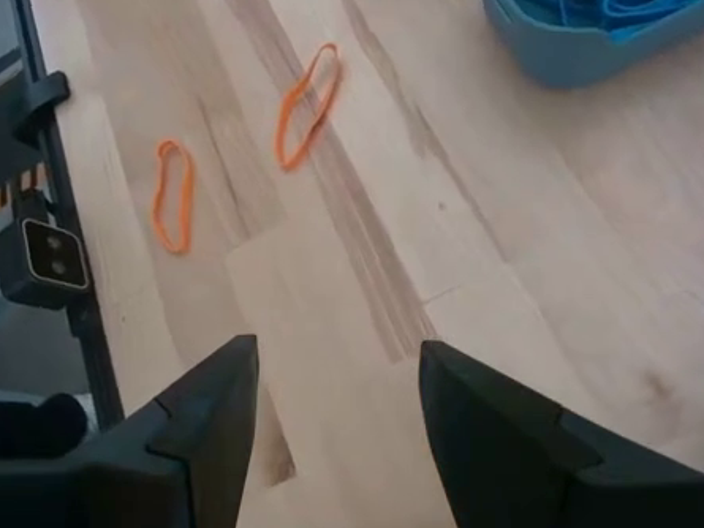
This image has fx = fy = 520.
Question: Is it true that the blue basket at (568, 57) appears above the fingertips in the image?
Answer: Yes.

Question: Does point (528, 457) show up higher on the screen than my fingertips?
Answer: No.

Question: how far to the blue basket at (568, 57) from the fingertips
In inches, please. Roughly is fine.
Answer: 8 inches.

